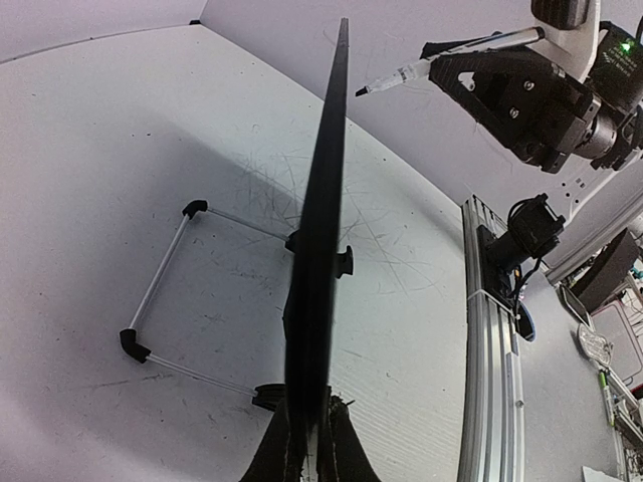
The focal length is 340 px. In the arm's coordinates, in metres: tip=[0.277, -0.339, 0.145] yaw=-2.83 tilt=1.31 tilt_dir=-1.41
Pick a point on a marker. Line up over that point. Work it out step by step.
Marker: pixel (418, 69)
Going straight down, the gripper lands at: (205, 460)
Error right in the image ≈ 0.026 m
Error up in the image ≈ 0.156 m
Image right, in the arm's axes = (cos(yaw), sin(yaw)) = (cos(-2.83), sin(-2.83)) = (-0.952, -0.307)
Image up, in the arm's axes = (-sin(yaw), cos(yaw)) = (0.307, -0.952)
Move = error right × image right + error up × image up = 0.026 × (-0.952, -0.307) + 0.156 × (0.307, -0.952) = (0.023, -0.156) m
Goal = tip + move = (0.277, -0.339) + (0.023, -0.156) = (0.300, -0.495) m
Distance to move = √(0.023² + (-0.156)²) = 0.158 m
Lined up before the move (within 0.02 m)? 0.158 ≥ 0.02, so no
